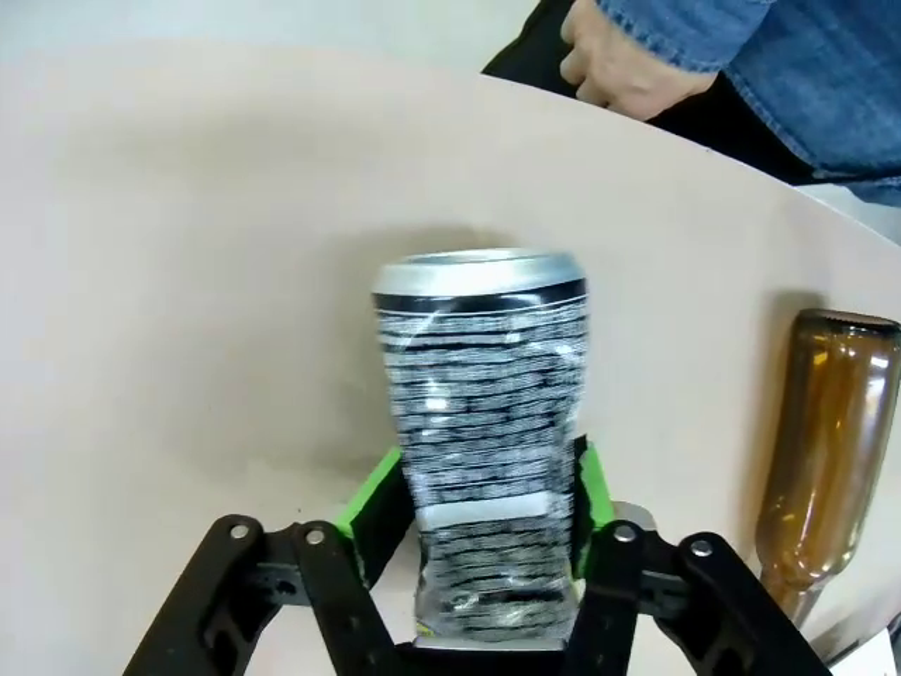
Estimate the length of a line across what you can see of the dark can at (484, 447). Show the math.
True size ~ 4.3 cm
Edges: (402, 451), (572, 444)
Apparent size = sqrt((572 - 402)**2 + (451 - 444)**2) = 170 px
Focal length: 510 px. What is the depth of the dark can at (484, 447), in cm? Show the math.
Distance from the camera = focal length * true size / apparent size = 510 * 4.3 / 170 = 12.9 cm
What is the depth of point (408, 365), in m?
0.115
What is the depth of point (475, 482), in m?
0.124
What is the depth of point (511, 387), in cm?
11.7
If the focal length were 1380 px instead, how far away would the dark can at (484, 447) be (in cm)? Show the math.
Distance from the camera = focal length * true size / apparent size = 1380 * 4.3 / 170 = 34.9 cm
